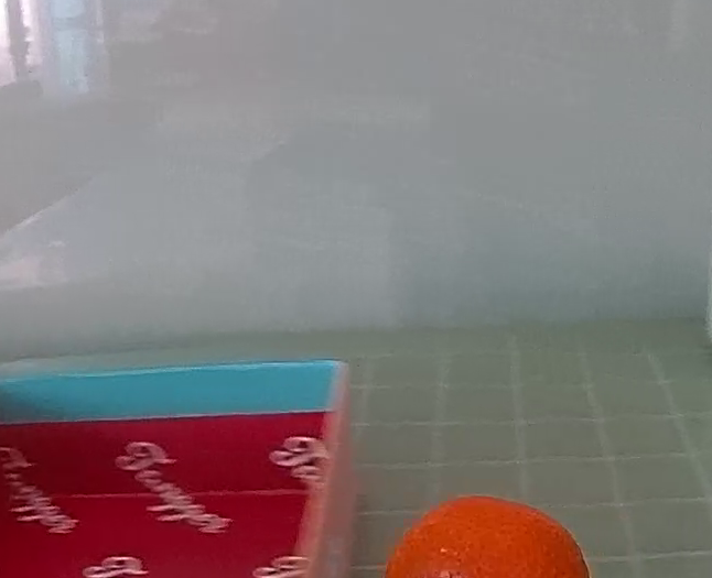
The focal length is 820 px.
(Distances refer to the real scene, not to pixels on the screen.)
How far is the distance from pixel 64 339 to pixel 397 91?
28.1 cm

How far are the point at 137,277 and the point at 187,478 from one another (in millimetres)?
223

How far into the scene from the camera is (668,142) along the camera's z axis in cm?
45.1

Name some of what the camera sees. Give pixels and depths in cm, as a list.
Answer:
- red box (52, 529): 32.4 cm

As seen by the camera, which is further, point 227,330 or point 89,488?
point 227,330

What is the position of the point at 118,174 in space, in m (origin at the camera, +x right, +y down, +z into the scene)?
(-0.152, -0.075, 0.510)

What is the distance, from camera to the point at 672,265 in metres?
0.47

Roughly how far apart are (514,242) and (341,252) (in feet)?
0.34

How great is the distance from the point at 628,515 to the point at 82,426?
9.01 inches

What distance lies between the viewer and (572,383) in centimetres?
40.3

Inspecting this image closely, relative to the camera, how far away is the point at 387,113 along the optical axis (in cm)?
47.3

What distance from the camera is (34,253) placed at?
53.7cm

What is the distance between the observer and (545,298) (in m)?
0.49

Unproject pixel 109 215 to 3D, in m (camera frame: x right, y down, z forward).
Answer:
(-0.160, -0.050, 0.519)

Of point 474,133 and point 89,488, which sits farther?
point 474,133

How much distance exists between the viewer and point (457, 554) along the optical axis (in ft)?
0.41

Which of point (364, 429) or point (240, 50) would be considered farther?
point (240, 50)

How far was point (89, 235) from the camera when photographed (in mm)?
526
